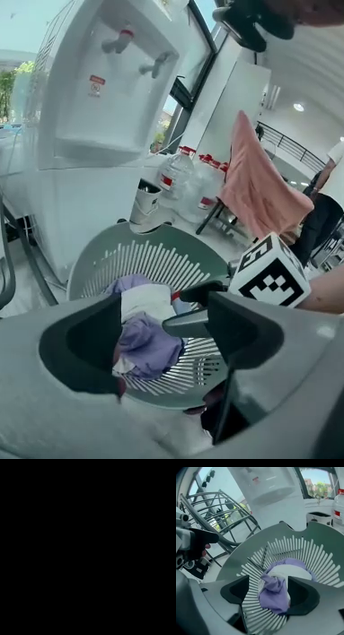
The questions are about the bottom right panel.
[request] Depth estimate for the purple garment at pixel column 274, row 597, please. Use a full sentence.
[reply] From the viewpoint of this photo, the purple garment at pixel column 274, row 597 is 15.7 cm away.
[request] i need the depth for point column 274, row 589
Use a full sentence.
[reply] The camera's distance to point column 274, row 589 comes out to 16.8 cm.
[request] How far is the purple garment at pixel column 274, row 597 to point column 228, row 567? Use a full sentence.
[reply] The actual distance between the purple garment at pixel column 274, row 597 and point column 228, row 567 is close to 20.3 cm.
[request] Point column 304, row 548 or point column 288, row 507, farther from camera? Use a full sentence.
[reply] Of point column 304, row 548 and point column 288, row 507, the one with the larger depth is point column 288, row 507.
[request] What's the camera's distance to point column 228, row 567? Use a full sentence.
[reply] Relative to the camera, point column 228, row 567 sits at a depth of 16.8 cm.
[request] Check whether the distance from the camera to point column 254, row 523 is below 40 cm.
[reply] no
[request] What depth would a depth sensor at the camera report for point column 219, row 541? Use a full sentence.
[reply] In this image, the depth of point column 219, row 541 is roughly 22.9 cm.
